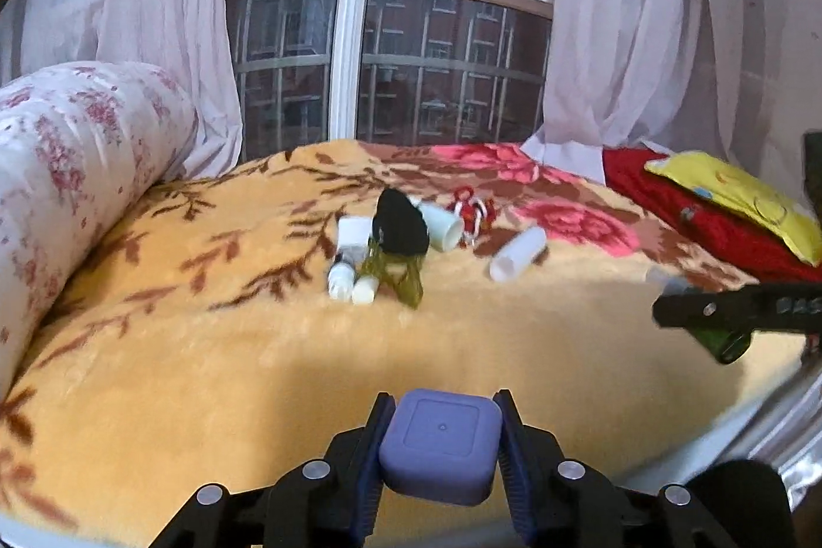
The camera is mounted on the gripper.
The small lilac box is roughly 1.2 inches across.
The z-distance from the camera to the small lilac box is 3.5 inches.
